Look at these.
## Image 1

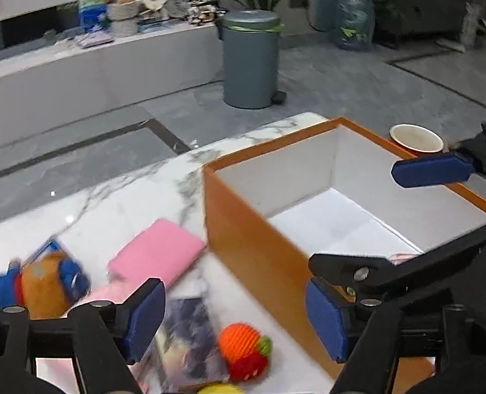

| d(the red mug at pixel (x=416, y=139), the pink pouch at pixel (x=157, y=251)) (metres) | 0.400 |
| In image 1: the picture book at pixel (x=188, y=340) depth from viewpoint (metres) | 0.332 |
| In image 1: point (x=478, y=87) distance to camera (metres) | 2.102 |
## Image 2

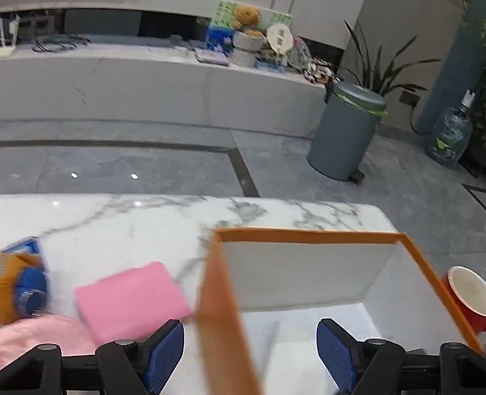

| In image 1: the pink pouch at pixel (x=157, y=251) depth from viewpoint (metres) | 0.441 |
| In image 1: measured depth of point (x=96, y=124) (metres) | 1.586 |
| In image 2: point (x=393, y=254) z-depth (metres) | 0.363 |
